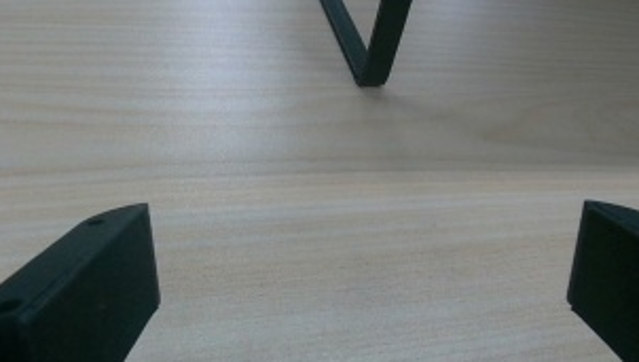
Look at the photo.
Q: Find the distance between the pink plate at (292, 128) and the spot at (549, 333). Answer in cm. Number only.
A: Can't see any pink plate
Q: From where this photo was taken, how far away is the table at (301, 206)? Answer in cm. Number only.
A: 16.7
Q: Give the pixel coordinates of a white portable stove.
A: Not found
